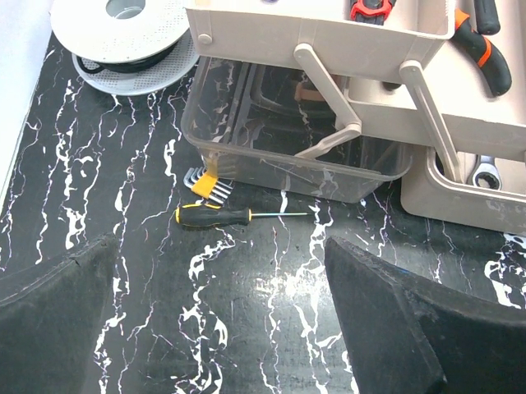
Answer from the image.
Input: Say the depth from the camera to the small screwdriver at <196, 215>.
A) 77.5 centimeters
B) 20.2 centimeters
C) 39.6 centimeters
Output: C
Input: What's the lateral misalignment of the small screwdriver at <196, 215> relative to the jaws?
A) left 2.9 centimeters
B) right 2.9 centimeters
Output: A
